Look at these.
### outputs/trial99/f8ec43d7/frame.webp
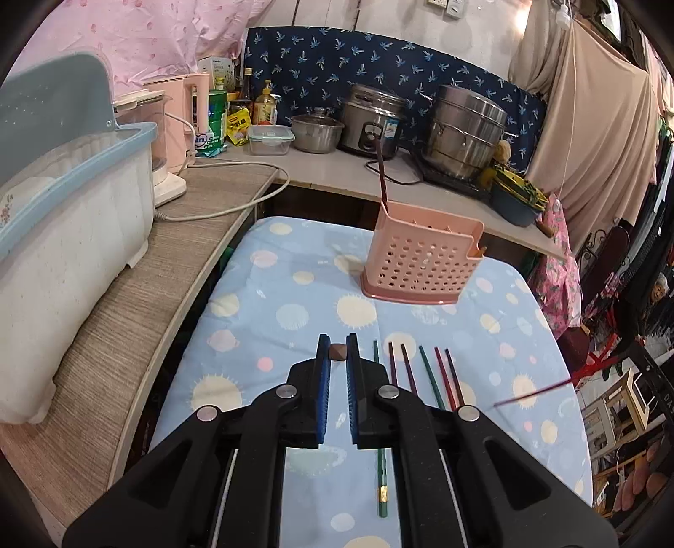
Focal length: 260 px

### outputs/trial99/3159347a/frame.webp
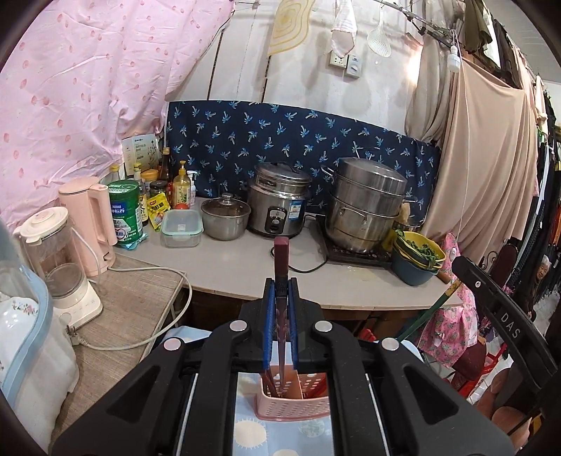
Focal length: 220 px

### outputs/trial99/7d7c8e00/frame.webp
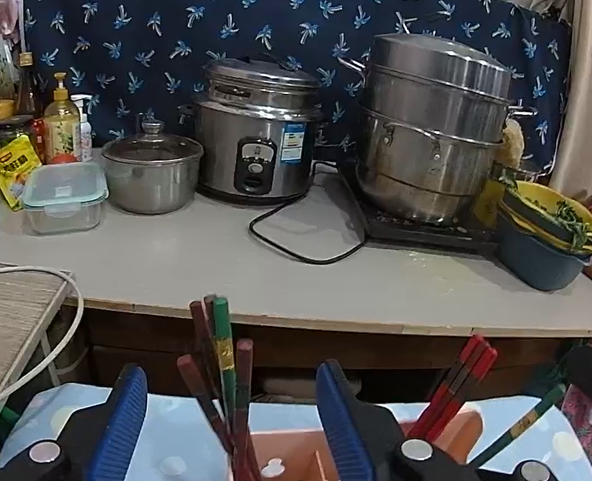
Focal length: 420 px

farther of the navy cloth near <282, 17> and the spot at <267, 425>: The navy cloth near <282, 17>.
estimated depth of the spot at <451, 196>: 72.2 cm.
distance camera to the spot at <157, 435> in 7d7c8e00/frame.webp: 37.5 cm.
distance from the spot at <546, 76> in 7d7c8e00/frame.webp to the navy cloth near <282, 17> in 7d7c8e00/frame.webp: 70.5 cm.
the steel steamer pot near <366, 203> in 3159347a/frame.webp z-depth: 68.4 cm.
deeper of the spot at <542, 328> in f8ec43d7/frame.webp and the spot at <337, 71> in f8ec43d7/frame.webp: The spot at <337, 71> in f8ec43d7/frame.webp.
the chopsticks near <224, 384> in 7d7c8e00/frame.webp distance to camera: 20.8 cm.
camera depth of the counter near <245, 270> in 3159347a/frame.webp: 65.2 cm.
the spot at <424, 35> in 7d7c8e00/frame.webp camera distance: 64.4 cm.
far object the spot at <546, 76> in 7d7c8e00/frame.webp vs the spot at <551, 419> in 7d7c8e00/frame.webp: The spot at <546, 76> in 7d7c8e00/frame.webp.
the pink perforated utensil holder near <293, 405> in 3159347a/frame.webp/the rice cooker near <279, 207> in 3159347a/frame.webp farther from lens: The rice cooker.
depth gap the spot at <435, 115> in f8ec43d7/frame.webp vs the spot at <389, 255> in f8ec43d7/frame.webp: 36.4 cm.
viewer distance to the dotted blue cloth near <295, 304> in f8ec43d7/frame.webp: 38.3 cm.
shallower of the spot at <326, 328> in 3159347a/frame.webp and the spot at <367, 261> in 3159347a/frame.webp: The spot at <326, 328> in 3159347a/frame.webp.
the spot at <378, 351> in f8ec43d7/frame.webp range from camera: 34.7 cm.
